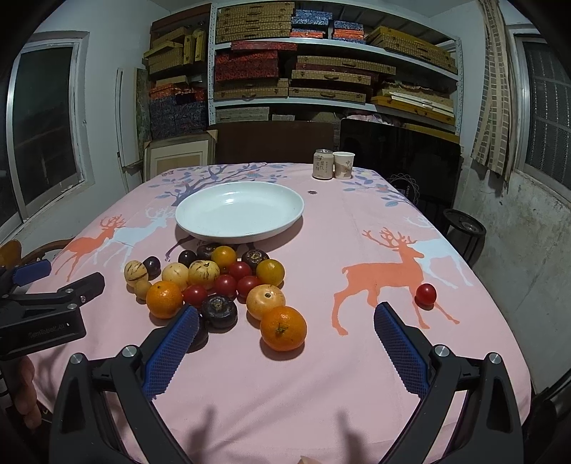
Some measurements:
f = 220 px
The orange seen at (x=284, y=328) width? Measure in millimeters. 44 millimeters
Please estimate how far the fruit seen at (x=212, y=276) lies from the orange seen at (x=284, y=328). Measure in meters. 0.122 meters
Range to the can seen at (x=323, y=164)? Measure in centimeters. 64.8 centimeters
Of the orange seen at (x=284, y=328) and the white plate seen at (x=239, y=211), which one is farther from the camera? the white plate
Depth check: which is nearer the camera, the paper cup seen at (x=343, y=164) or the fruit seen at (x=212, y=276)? the fruit
